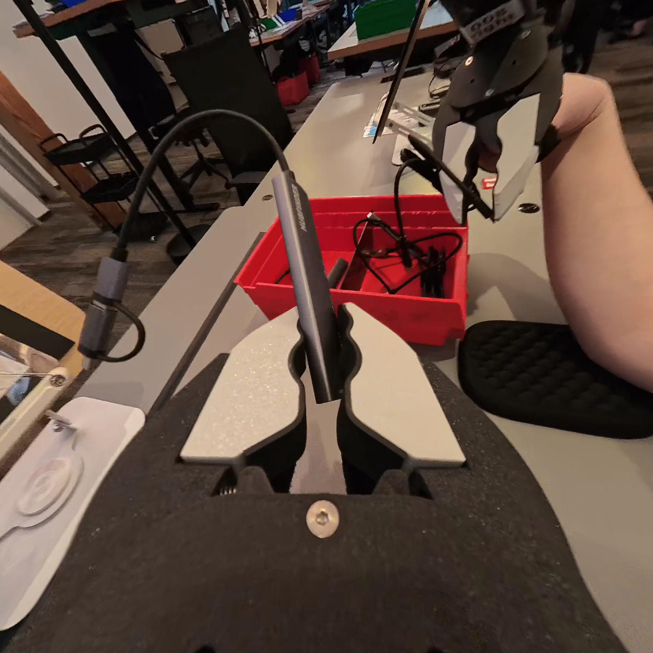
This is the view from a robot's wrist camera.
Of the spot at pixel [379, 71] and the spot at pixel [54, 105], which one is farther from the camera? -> In terms of distance to the camera, between the spot at pixel [54, 105] and the spot at pixel [379, 71] the larger belongs to the spot at pixel [54, 105].
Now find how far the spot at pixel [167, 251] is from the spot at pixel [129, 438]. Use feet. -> The real-world distance between the spot at pixel [129, 438] and the spot at pixel [167, 251] is approximately 6.3 ft.
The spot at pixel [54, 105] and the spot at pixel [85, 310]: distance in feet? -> The direct distance between the spot at pixel [54, 105] and the spot at pixel [85, 310] works out to 12.0 ft.
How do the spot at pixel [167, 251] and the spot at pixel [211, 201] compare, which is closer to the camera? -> Between the spot at pixel [167, 251] and the spot at pixel [211, 201], the one that comes first in depth is the spot at pixel [167, 251].
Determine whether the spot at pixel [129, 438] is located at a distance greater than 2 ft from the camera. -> no
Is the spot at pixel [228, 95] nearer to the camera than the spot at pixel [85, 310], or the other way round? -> Between the spot at pixel [85, 310] and the spot at pixel [228, 95], the one that comes first in depth is the spot at pixel [228, 95].
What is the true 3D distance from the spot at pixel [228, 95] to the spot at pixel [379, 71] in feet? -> Taking depth into account, the spot at pixel [228, 95] and the spot at pixel [379, 71] are 2.7 ft apart.
